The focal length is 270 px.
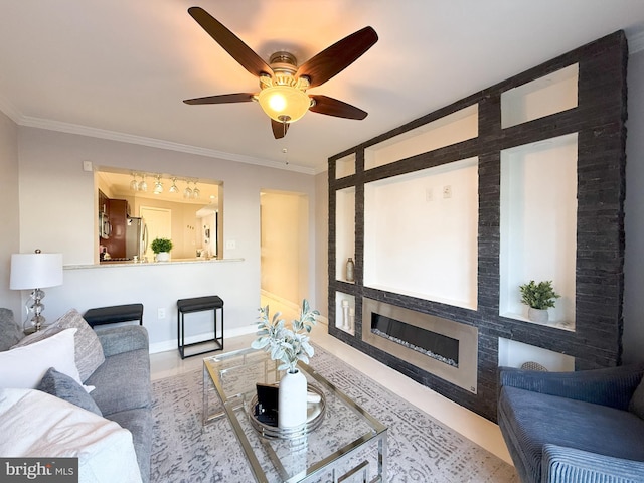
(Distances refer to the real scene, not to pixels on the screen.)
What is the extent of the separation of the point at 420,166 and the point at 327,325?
2.64 metres

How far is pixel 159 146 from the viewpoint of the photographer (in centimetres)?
319

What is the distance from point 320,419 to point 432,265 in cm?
184

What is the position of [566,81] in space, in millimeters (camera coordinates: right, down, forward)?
(1684, -1108, 1866)

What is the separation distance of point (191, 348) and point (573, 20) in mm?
4299

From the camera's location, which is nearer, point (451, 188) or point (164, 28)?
point (164, 28)

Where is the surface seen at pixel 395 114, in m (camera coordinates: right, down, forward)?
(0.68, -1.18, 2.50)

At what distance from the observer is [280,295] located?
18.1ft

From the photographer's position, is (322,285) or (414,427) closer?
(414,427)

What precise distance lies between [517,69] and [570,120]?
1.64 ft

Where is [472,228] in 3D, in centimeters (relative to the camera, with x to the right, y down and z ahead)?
(133, -11, 238)

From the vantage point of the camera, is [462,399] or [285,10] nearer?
[285,10]

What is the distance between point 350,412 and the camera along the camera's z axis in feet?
4.82

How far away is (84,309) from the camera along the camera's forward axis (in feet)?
9.36

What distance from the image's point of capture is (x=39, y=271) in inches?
83.2

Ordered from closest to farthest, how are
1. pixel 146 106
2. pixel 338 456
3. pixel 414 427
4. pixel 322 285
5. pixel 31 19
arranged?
pixel 338 456 → pixel 31 19 → pixel 414 427 → pixel 146 106 → pixel 322 285

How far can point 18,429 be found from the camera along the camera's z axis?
833mm

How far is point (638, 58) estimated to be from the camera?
5.18ft

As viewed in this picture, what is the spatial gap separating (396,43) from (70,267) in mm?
3536

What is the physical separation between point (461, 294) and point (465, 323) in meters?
0.31

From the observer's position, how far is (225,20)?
1.43m

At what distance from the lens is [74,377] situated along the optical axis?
145cm

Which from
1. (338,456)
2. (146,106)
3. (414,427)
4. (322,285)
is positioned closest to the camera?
(338,456)
